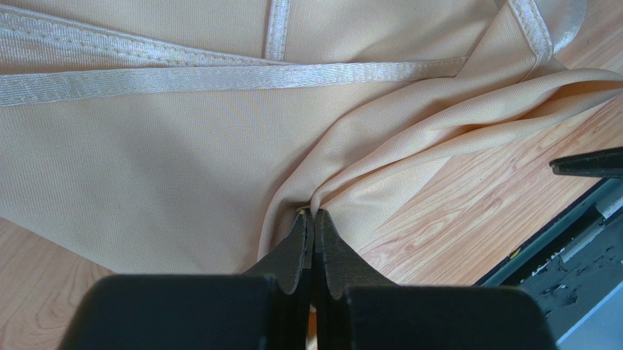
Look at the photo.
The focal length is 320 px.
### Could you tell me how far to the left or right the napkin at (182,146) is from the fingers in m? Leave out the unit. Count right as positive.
-0.053

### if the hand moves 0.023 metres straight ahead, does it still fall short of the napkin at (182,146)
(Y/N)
N

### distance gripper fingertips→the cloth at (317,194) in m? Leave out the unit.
0.013

